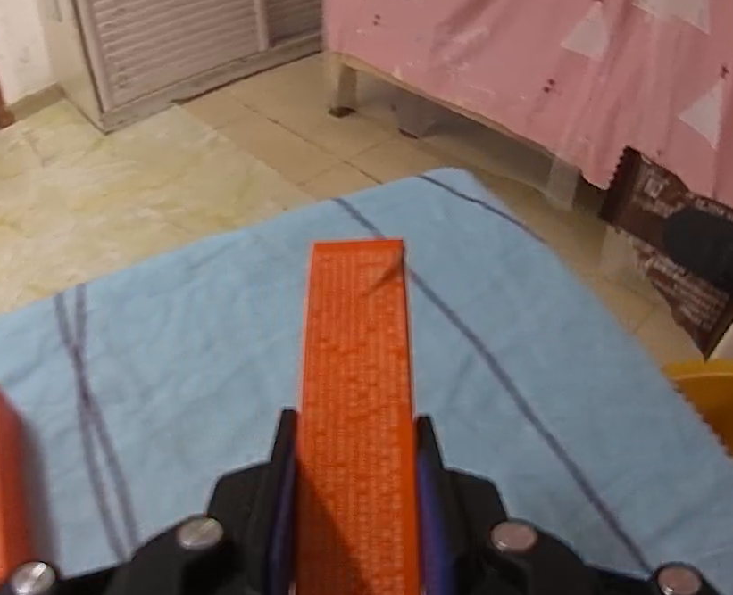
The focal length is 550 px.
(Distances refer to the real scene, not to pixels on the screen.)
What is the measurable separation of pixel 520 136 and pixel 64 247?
1.322 meters

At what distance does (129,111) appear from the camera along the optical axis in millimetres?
1903

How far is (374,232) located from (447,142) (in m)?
1.542

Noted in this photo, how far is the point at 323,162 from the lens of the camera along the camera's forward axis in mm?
1703

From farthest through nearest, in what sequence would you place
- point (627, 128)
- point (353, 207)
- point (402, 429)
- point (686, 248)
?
point (627, 128) > point (353, 207) > point (686, 248) > point (402, 429)

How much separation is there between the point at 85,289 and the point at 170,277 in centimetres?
4.8

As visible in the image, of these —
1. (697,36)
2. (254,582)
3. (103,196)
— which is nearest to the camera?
(254,582)

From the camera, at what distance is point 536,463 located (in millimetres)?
204

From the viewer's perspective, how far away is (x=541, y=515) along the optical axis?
0.618 ft

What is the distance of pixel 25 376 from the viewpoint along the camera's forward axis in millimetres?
225

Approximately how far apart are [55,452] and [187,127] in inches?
74.98

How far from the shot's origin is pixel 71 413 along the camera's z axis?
214 millimetres

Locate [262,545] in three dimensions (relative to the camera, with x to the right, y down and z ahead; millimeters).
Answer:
(-16, 38, 77)

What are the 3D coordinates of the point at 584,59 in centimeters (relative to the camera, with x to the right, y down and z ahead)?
(52.3, -57.0, 115.7)

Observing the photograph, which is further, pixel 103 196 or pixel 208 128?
pixel 208 128

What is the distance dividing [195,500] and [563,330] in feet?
0.592

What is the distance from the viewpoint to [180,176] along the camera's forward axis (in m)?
1.663

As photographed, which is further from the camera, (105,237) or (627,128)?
(105,237)

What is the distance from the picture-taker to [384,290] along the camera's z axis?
12.6cm

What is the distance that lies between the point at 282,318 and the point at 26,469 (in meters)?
0.138

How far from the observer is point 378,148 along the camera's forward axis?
176.4cm

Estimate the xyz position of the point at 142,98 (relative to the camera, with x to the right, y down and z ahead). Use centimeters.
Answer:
(-86.5, -77.7, 191.5)

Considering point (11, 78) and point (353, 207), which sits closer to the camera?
point (353, 207)
